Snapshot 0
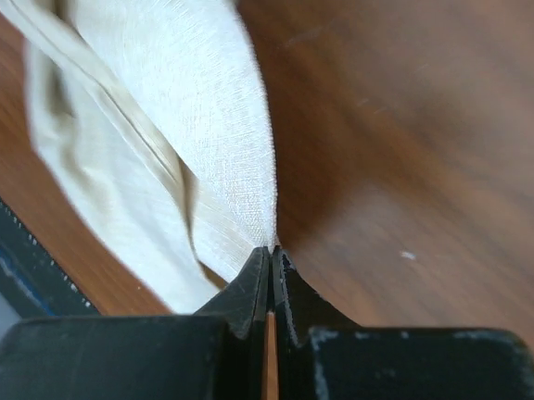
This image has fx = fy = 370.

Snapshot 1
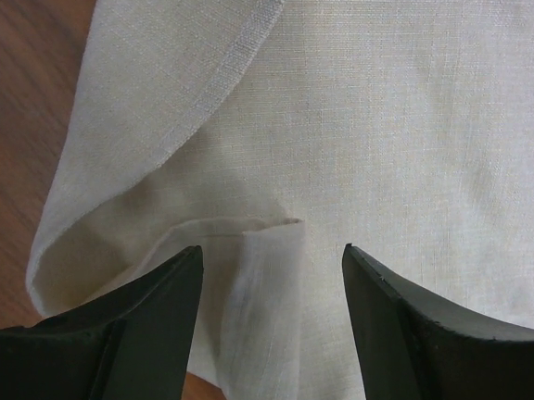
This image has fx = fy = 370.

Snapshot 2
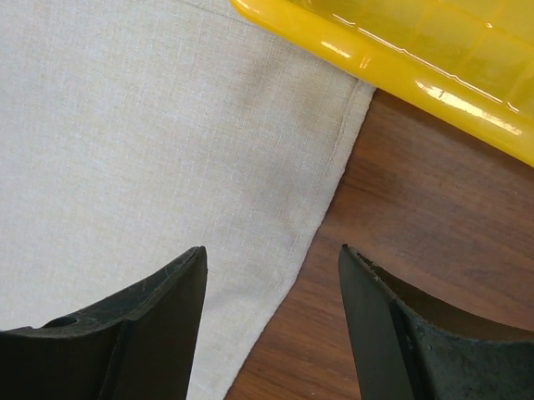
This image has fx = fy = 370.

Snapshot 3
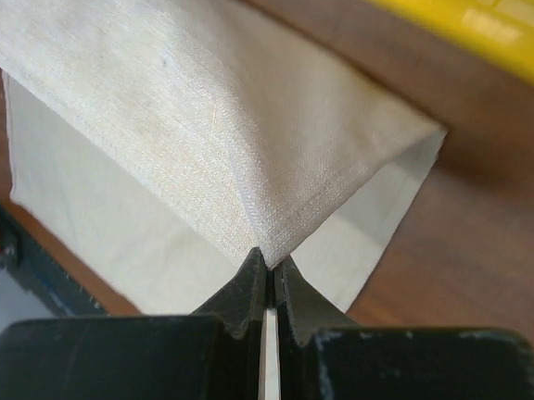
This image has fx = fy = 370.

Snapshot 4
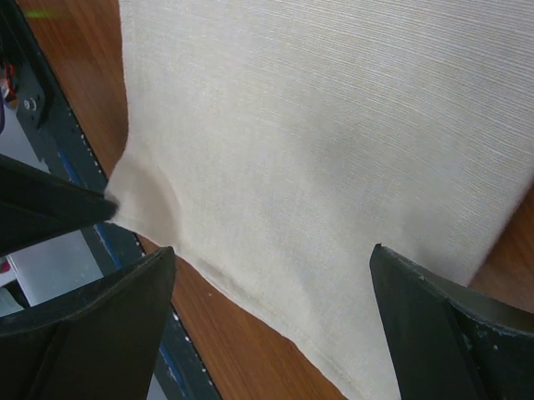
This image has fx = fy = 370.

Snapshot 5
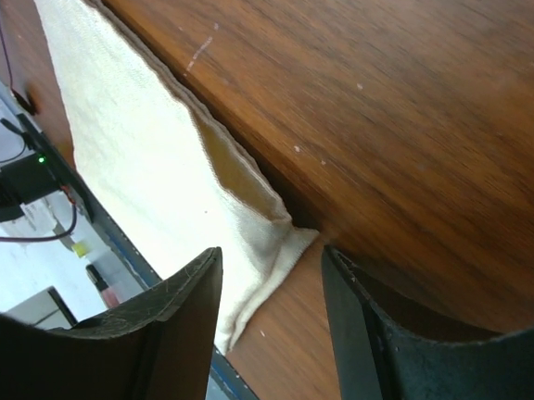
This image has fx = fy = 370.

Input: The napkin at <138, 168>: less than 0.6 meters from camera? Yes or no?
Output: Yes.
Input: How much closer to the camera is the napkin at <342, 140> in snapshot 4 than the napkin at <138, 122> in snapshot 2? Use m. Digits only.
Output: 0.050
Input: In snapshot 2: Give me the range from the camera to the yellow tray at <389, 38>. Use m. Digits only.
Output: 0.177
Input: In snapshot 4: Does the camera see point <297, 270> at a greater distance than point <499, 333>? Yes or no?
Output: Yes.
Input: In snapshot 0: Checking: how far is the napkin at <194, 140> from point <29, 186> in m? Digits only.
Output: 0.255
